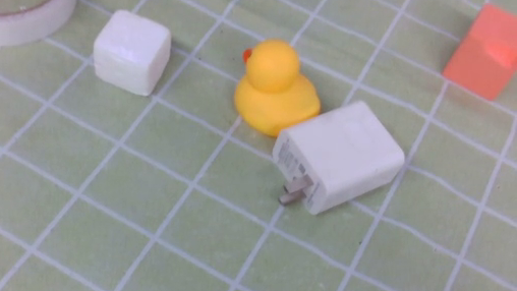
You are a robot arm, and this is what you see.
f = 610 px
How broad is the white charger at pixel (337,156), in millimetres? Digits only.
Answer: 62
